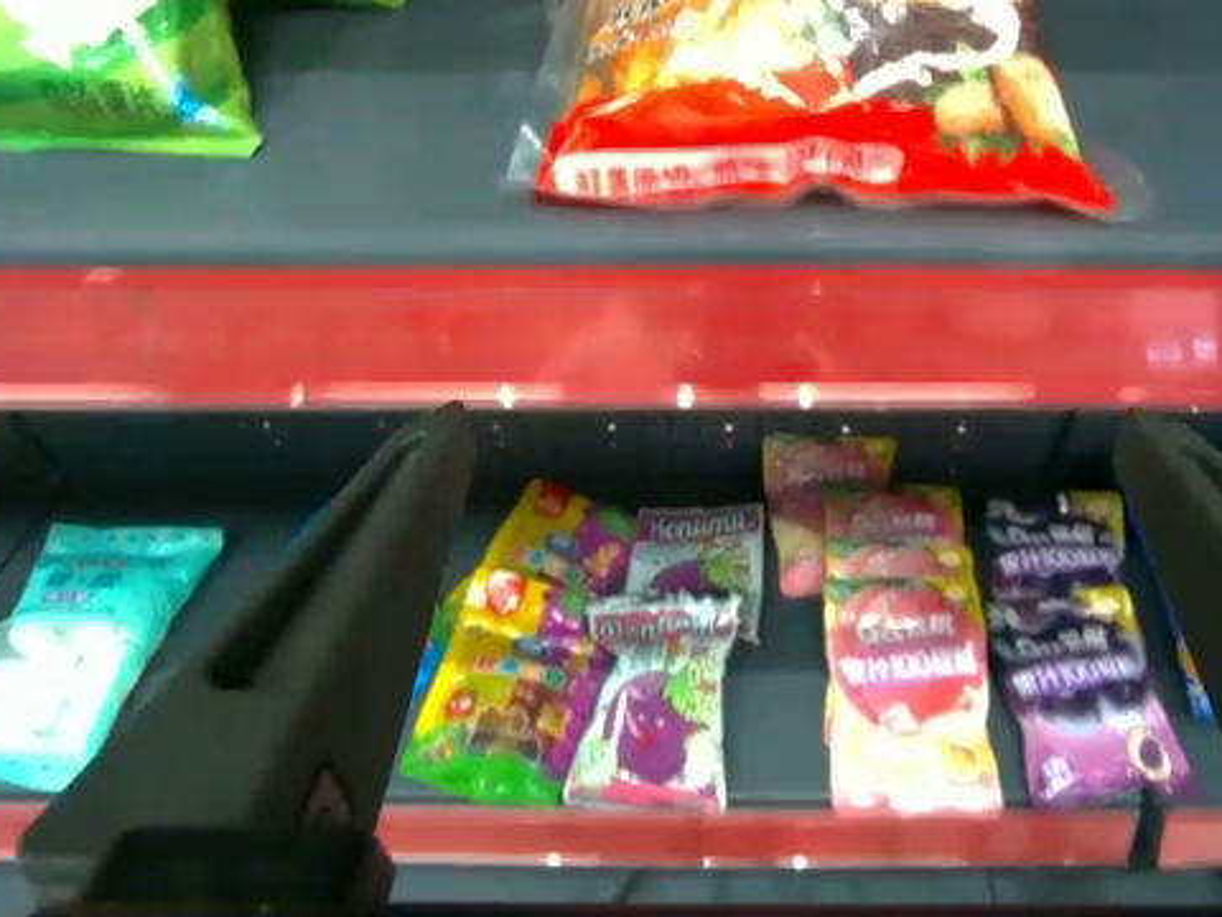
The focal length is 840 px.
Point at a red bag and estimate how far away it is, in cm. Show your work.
Position in the image: (813, 103)
Opposite edges: (534, 98), (1066, 109)
Span in the image = √((1066 − 534)² + (109 − 98)²) = 532 px
Real span ≈ 17.9 cm
Distance = focal length × real span / span in the image = 840 × 17.9 / 532 = 28.3 cm
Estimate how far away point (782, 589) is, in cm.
64.4
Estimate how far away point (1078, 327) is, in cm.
26.8
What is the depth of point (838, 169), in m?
0.27
